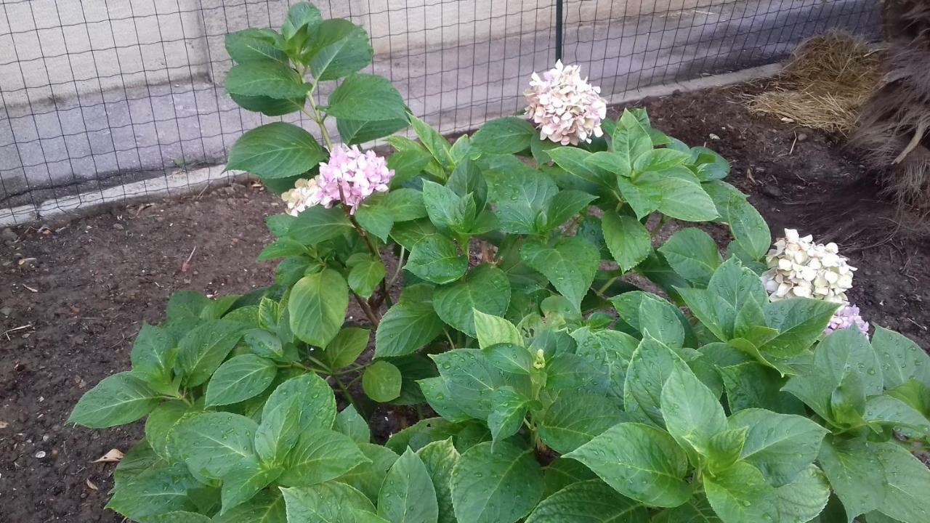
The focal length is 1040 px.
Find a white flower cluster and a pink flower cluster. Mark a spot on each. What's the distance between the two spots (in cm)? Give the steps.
White flower cluster: pixel (812, 277), depth ~ 141.4 cm
Pink flower cluster: pixel (565, 105), depth ~ 157.2 cm
Difference in the image plane ~ 40.9 cm
Depth difference = 157.2 - 141.4 = 15.8 cm
Distance = sqrt(difference in the image plane**2 + depth difference**2) = sqrt(40.9**2 + 15.8**2) = 43.8 cm
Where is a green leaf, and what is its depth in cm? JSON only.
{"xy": [639, 463], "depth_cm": 104.0}
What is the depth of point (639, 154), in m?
1.477
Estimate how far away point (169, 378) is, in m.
1.482
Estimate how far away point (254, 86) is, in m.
1.445
